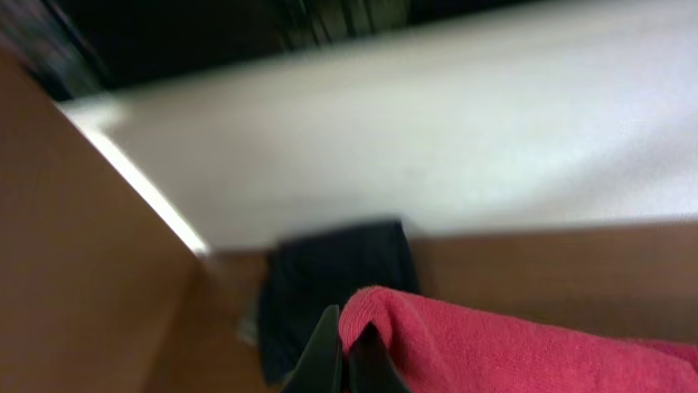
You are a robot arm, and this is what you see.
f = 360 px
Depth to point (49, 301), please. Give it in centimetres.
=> 52.0 centimetres
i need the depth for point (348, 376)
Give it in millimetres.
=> 64 millimetres
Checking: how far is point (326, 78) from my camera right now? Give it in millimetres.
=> 508 millimetres
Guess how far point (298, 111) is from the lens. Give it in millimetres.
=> 553 millimetres
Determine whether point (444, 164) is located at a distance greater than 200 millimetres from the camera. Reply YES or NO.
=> YES
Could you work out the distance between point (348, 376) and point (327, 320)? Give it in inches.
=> 0.8 inches
